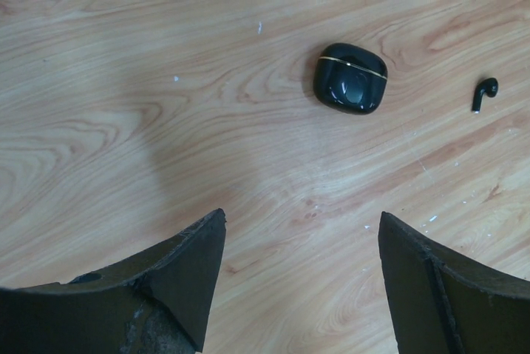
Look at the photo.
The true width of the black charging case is five centimetres.
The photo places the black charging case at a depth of twenty-two centimetres.
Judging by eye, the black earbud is twenty-eight centimetres from the camera.
